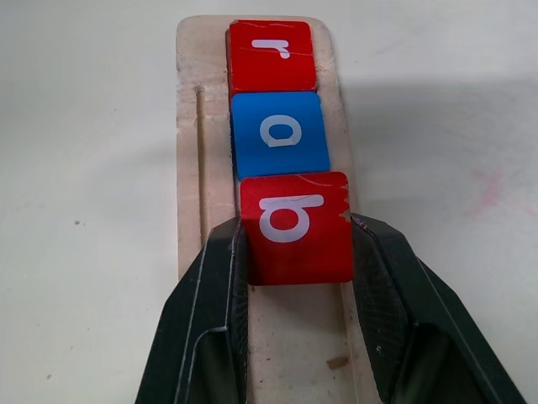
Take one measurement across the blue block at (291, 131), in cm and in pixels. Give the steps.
Real span ~ 3.3 cm
Opposite edges: (234, 137), (323, 128)
Span in the image = sqrt((323 - 234)**2 + (137 - 128)**2) = 89 px
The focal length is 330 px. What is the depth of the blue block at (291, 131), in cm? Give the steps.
Depth = focal length * real span / span in the image = 330 * 3.3 / 89 = 12.2 cm
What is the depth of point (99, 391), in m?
0.11
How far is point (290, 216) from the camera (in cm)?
9.5
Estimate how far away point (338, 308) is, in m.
0.11
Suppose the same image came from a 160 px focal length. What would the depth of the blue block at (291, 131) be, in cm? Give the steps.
Depth = focal length * real span / span in the image = 160 * 3.3 / 89 = 5.9 cm
